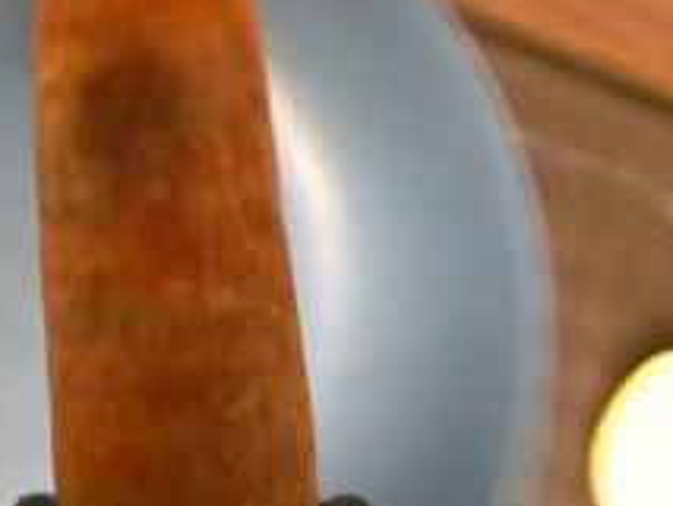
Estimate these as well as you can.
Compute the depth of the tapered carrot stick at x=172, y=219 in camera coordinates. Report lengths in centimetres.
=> 8.5
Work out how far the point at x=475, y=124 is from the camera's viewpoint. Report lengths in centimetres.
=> 21.6
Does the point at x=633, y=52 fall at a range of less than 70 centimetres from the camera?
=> Yes
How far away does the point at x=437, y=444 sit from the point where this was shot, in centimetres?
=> 22.8
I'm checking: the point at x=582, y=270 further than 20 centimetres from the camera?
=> Yes
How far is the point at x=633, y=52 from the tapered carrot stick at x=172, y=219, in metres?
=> 0.240
